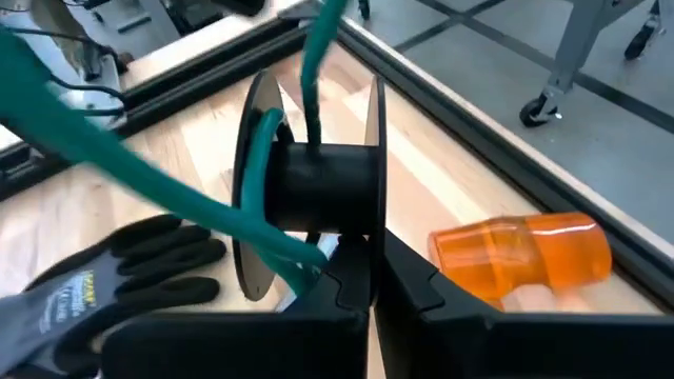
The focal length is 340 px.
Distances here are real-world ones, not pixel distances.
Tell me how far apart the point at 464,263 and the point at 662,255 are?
0.126 m

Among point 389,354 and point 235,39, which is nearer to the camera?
point 389,354

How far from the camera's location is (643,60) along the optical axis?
1.367 metres

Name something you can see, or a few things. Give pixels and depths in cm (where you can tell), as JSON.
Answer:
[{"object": "teal cord", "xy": [158, 184]}, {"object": "black spool", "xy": [315, 180], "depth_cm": 10.4}]

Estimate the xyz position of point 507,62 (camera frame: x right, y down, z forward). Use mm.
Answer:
(774, -561, 1526)

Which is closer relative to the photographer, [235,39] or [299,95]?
[299,95]

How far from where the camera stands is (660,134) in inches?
45.48

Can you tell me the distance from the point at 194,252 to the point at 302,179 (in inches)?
8.79

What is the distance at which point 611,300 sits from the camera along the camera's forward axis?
21.6 cm

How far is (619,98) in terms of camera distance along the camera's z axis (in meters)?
1.278

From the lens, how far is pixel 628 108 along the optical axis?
4.084ft

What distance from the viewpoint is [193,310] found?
273 millimetres

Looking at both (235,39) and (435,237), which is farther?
(235,39)

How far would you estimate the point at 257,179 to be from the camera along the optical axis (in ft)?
0.305

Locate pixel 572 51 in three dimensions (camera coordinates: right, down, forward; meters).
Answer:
(0.730, -0.419, 1.039)

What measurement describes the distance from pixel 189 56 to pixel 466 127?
0.433 meters

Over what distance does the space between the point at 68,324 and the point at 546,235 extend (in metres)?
0.351

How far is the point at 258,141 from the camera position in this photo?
9.9 centimetres
